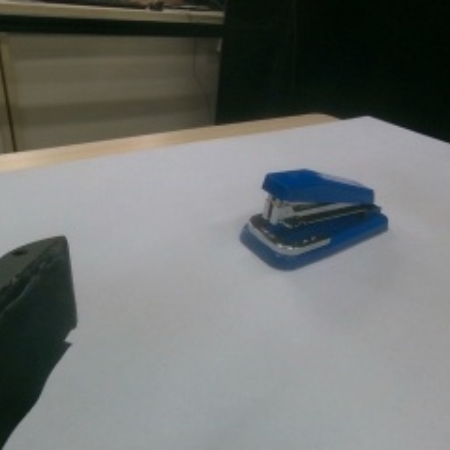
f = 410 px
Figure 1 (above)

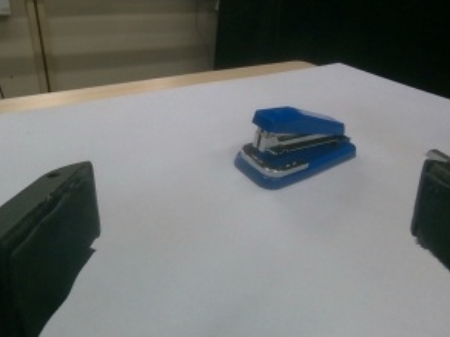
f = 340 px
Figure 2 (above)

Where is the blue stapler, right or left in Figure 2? right
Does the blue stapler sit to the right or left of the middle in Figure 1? right
